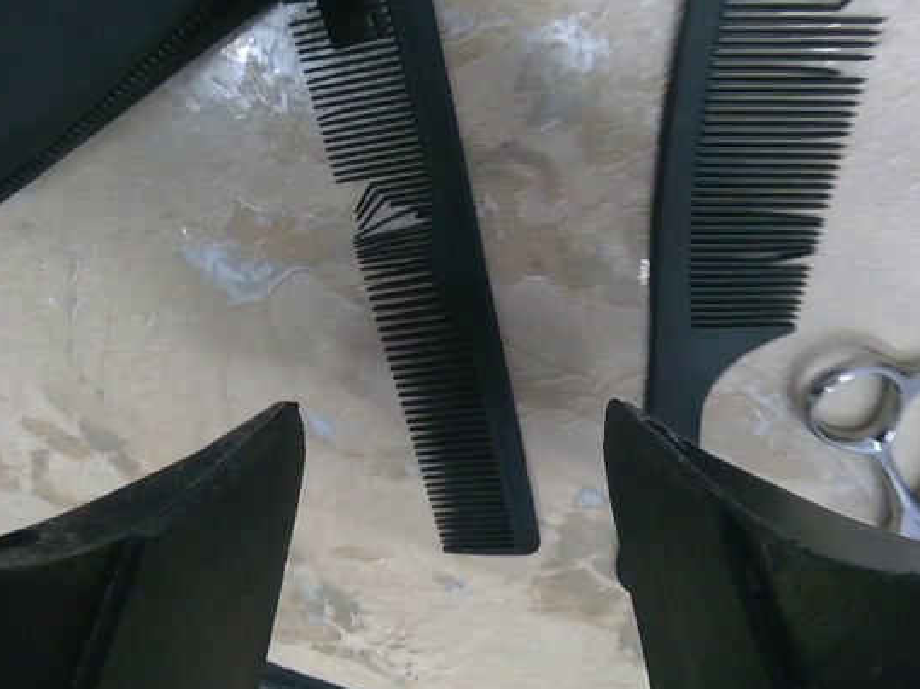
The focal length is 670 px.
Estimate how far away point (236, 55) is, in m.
0.128
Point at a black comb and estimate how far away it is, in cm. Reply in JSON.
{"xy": [765, 91], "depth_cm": 12.6}
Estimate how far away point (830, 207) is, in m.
0.138
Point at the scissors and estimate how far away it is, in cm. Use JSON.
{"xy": [907, 381], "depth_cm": 15.9}
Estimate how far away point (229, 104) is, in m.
0.133
